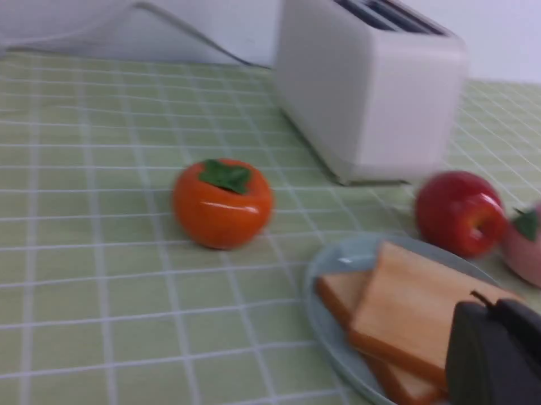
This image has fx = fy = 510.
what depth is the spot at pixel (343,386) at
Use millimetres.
about 327 mm
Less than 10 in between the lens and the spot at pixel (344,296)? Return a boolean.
false
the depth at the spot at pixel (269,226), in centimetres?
about 45.9 cm
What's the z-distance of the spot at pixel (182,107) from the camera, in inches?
about 24.9 in
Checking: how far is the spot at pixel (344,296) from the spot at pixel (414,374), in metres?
about 0.073 m
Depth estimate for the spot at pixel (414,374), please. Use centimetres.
about 32.0 cm
